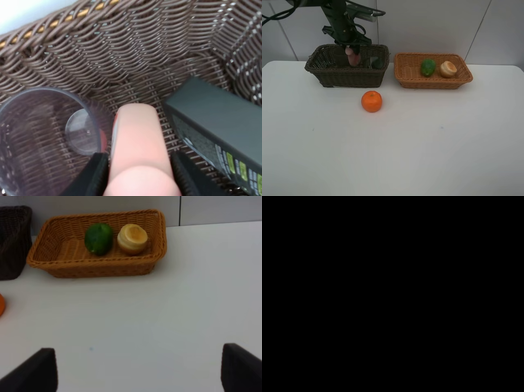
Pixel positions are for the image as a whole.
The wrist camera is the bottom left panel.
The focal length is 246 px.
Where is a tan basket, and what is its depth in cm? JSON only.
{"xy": [98, 266], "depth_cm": 49.2}
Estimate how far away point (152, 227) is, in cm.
61.4
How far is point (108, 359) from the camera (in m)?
0.417
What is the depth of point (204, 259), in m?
0.563
